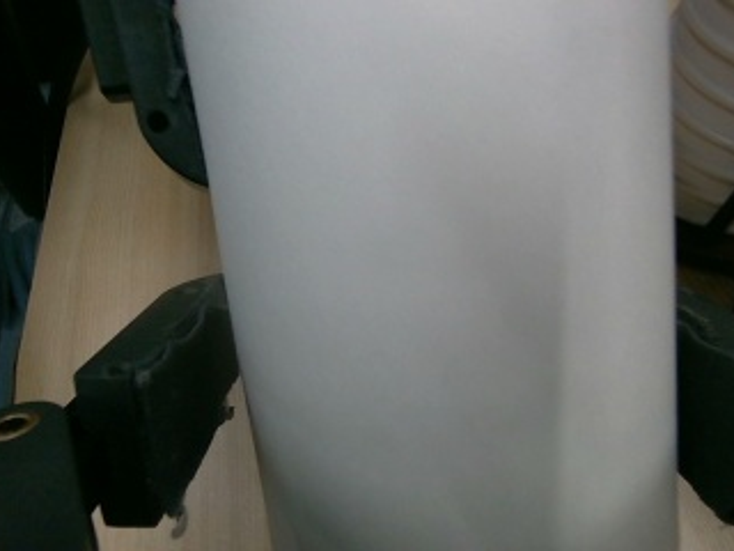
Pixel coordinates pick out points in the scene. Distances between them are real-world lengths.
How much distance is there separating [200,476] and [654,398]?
17.4cm

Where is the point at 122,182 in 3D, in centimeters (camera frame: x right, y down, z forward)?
(-13.8, -5.3, 28.5)

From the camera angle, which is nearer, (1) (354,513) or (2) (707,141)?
(1) (354,513)

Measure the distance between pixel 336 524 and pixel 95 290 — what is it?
22.5 cm

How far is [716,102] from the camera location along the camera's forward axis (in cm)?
16.0

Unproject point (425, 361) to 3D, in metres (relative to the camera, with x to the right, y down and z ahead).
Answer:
(0.007, 0.010, 0.060)

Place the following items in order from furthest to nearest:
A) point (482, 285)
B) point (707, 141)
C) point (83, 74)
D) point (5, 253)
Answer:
1. point (83, 74)
2. point (5, 253)
3. point (707, 141)
4. point (482, 285)

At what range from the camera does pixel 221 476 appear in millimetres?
192

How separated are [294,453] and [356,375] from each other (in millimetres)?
16

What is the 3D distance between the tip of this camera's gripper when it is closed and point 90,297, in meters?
0.200

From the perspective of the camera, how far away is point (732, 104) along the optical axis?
156 millimetres

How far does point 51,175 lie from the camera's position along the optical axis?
32.8 cm

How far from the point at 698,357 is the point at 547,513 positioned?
3.2cm

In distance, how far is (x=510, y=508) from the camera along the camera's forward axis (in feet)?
0.206

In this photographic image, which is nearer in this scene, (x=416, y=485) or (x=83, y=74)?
(x=416, y=485)

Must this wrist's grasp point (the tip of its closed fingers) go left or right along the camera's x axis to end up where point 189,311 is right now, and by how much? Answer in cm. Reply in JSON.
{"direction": "left", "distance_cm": 4.0}

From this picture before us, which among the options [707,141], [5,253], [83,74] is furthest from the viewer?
[83,74]

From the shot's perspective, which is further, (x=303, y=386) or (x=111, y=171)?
(x=111, y=171)

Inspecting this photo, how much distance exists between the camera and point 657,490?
0.069 meters

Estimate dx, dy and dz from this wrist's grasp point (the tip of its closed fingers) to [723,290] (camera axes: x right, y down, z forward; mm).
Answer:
(133, 0, 85)

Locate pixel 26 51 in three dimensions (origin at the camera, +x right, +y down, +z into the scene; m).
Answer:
(-0.228, -0.150, 0.339)

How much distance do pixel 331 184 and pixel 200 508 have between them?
17.1 centimetres

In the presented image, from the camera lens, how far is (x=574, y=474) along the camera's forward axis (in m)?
0.063

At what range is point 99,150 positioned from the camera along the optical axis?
302 mm

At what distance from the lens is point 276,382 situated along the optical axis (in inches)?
2.63

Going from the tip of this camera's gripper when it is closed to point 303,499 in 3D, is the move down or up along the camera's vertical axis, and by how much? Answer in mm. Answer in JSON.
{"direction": "down", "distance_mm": 24}

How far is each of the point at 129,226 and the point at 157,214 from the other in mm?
16
